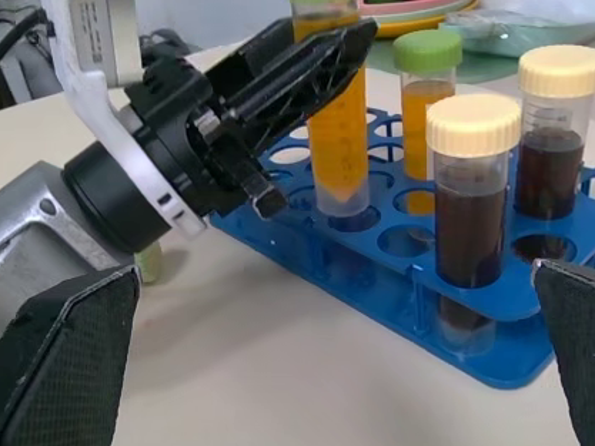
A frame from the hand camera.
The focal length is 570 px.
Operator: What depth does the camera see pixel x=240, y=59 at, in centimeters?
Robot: 26.1 centimeters
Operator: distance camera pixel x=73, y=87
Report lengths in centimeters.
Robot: 18.8 centimeters
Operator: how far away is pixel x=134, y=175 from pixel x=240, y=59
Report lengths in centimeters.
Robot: 8.8 centimeters
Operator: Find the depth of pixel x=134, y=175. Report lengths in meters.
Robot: 0.204 meters
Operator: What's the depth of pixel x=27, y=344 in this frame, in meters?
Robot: 0.066 meters
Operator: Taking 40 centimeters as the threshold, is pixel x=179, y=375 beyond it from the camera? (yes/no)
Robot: no
